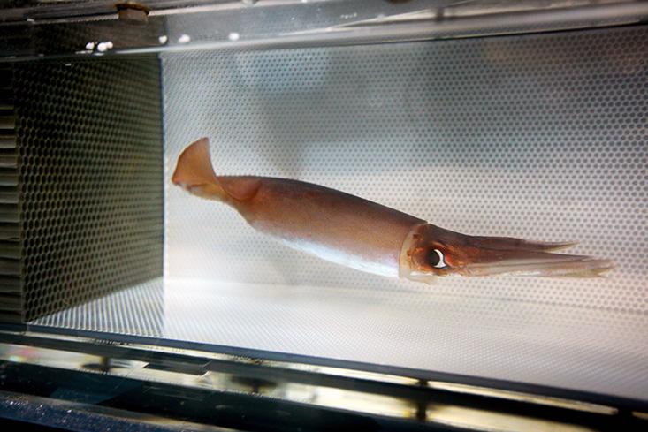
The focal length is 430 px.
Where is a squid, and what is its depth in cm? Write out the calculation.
Location: (369, 230)
Edge pixels: (171, 180), (610, 269)
Apparent size = √((610 − 171)² + (269 − 180)²) = 448 px
True size ≈ 30.0 cm
Depth = focal length × true size ÷ apparent size = 430 × 30.0 ÷ 448 = 28.8 cm
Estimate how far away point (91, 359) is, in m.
0.307
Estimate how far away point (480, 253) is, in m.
0.256
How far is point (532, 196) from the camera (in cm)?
35.7
